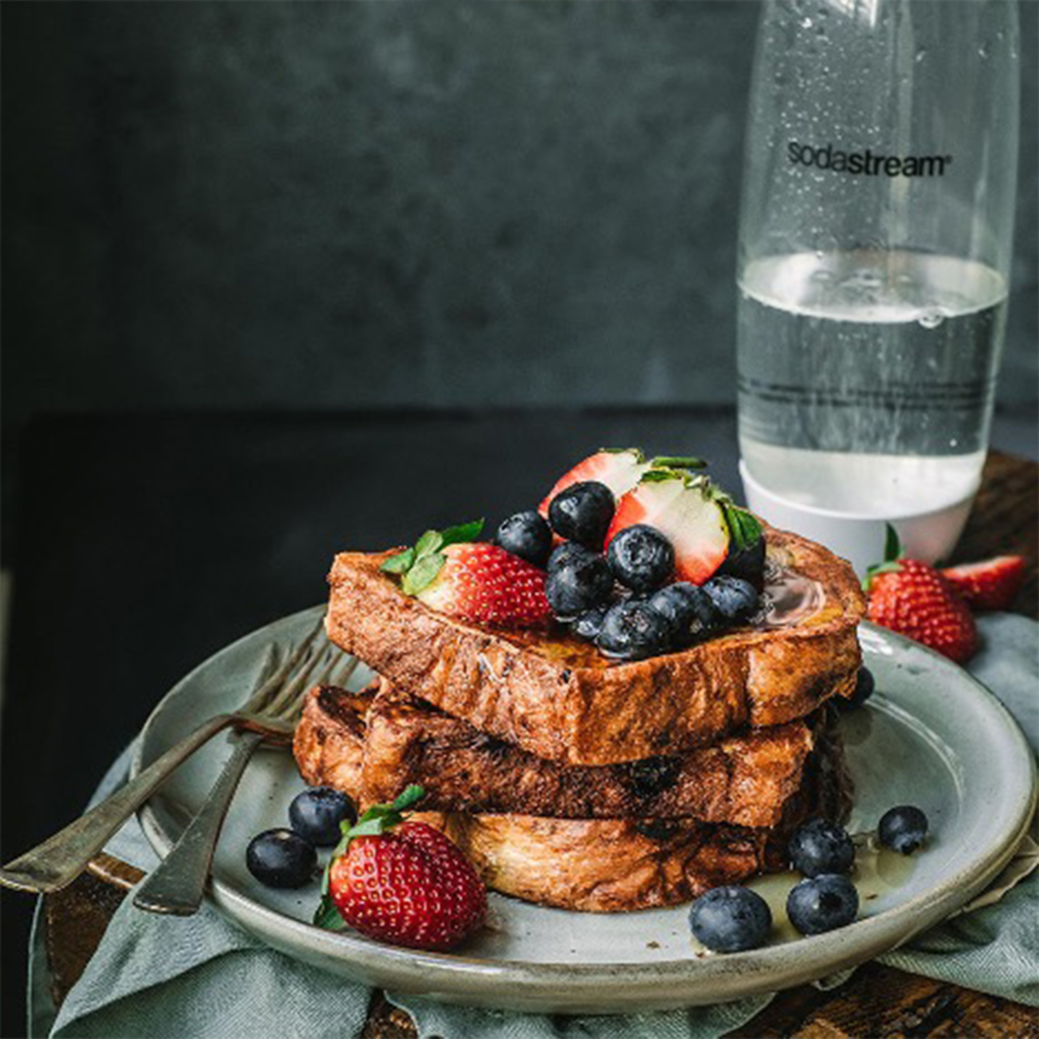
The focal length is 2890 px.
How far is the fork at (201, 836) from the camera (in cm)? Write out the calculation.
Edge pixels: (331, 645), (156, 913)
Physical size ~ 7.2 cm
Size in the image = sqrt((331 - 156)**2 + (913 - 645)**2) = 320 px
Distance from the camera = focal length * physical size / size in the image = 2890 * 7.2 / 320 = 65.0 cm
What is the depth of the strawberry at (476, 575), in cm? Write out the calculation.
Edge pixels: (423, 534), (539, 627)
Physical size ~ 3.4 cm
Size in the image = sqrt((539 - 423)**2 + (627 - 534)**2) = 149 px
Distance from the camera = focal length * physical size / size in the image = 2890 * 3.4 / 149 = 65.9 cm
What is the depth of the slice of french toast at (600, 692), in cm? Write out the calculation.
Edge pixels: (328, 638), (864, 611)
Physical size ~ 12.1 cm
Size in the image = sqrt((864 - 328)**2 + (638 - 611)**2) = 537 px
Distance from the camera = focal length * physical size / size in the image = 2890 * 12.1 / 537 = 65.1 cm
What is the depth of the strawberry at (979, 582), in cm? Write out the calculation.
Edge pixels: (944, 577), (1026, 560)
Physical size ~ 2.4 cm
Size in the image = sqrt((1026 - 944)**2 + (577 - 560)**2) = 84 px
Distance from the camera = focal length * physical size / size in the image = 2890 * 2.4 / 84 = 82.6 cm
